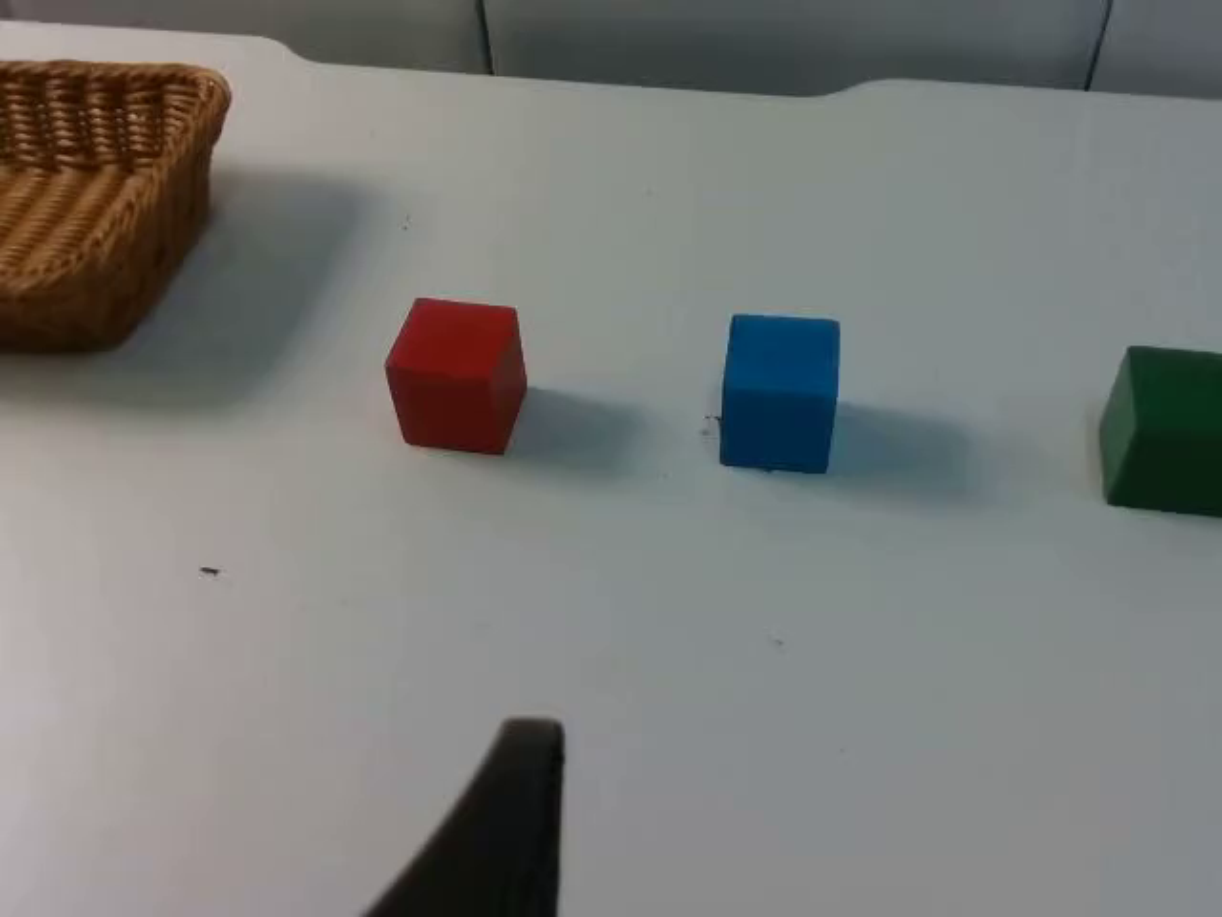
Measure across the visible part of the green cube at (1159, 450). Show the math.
Real size ≈ 6.9 cm
Endpoints: (1159, 348), (1159, 511)
Apparent size = 511 - 348 = 163 px
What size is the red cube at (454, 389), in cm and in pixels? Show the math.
Real size ≈ 6.9 cm
Endpoints: (448, 450), (464, 302)
Apparent size = √((464 - 448)² + (450 - 302)²) = 149 px
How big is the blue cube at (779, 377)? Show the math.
Real size ≈ 6.9 cm
Endpoints: (774, 469), (784, 316)
Apparent size = √((784 - 774)² + (469 - 316)²) = 153 px
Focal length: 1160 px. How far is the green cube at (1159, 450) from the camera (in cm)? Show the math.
Depth = focal length × real size / apparent size = 1160 × 6.9 / 163 = 49.1 cm
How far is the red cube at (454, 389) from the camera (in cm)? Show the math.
Depth = focal length × real size / apparent size = 1160 × 6.9 / 149 = 53.7 cm
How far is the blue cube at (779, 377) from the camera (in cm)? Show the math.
Depth = focal length × real size / apparent size = 1160 × 6.9 / 153 = 52.3 cm
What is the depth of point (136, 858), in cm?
42.2
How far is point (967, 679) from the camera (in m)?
0.453
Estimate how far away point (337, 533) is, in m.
0.520
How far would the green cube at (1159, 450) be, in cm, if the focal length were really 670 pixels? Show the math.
Depth = focal length × real size / apparent size = 670 × 6.9 / 163 = 28.4 cm
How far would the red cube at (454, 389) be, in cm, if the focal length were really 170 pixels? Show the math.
Depth = focal length × real size / apparent size = 170 × 6.9 / 149 = 7.9 cm
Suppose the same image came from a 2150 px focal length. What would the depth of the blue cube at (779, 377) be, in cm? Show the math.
Depth = focal length × real size / apparent size = 2150 × 6.9 / 153 = 97.0 cm
